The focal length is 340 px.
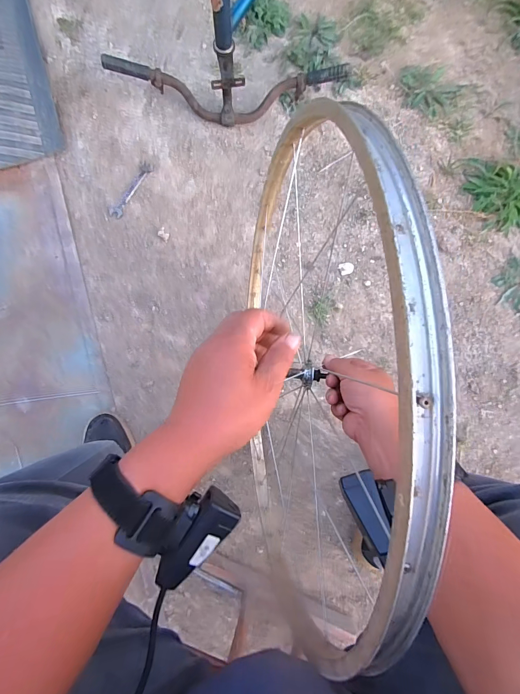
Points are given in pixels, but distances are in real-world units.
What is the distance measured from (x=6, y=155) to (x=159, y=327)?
49.4 cm

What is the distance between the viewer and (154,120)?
2.637ft

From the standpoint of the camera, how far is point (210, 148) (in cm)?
81.3

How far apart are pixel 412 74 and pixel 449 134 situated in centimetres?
17.9

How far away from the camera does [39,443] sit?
0.68 metres

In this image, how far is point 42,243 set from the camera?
736 millimetres

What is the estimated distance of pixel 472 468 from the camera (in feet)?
2.35

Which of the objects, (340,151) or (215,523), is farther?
(340,151)

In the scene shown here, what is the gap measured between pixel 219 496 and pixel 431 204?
0.88 m

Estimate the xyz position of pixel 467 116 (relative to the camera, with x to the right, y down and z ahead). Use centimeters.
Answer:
(53.2, -59.1, 88.4)

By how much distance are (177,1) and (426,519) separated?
3.841 ft

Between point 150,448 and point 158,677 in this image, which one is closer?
point 150,448

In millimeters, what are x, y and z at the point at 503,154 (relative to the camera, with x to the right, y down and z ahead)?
(629, -496, 887)

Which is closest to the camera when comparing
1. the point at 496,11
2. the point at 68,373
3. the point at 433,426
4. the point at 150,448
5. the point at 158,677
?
the point at 433,426

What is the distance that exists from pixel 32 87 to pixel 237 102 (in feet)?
1.50

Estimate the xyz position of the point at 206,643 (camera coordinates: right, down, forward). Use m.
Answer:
(-0.101, 0.560, 0.651)

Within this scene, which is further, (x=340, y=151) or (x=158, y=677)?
(x=340, y=151)

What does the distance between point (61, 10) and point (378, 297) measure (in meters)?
1.00

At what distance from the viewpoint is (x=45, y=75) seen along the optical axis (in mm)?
776

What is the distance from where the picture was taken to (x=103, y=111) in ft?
2.58

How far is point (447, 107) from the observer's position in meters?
0.89

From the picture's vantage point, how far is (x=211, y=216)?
79.1cm

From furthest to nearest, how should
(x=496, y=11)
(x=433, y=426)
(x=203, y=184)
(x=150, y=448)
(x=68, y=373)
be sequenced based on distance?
(x=496, y=11) → (x=203, y=184) → (x=68, y=373) → (x=150, y=448) → (x=433, y=426)
